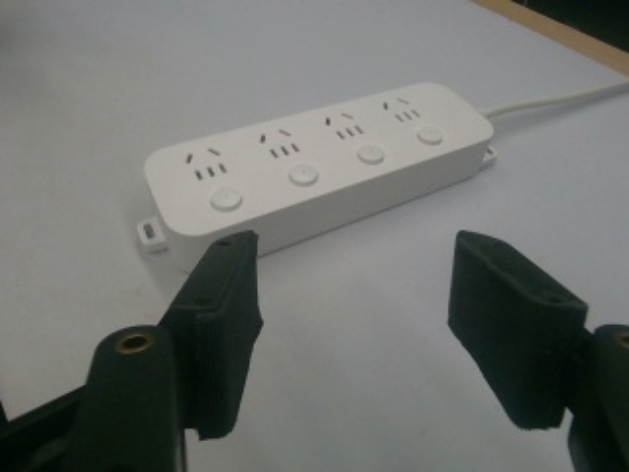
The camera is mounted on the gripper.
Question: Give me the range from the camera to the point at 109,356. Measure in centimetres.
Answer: 6.3 centimeters.

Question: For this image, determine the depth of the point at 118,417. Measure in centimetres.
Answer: 5.3 centimeters.

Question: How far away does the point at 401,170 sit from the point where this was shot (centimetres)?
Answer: 23.3 centimeters.

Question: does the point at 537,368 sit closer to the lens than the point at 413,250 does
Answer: Yes.

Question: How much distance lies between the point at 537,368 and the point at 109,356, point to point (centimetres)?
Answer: 7.0 centimeters.

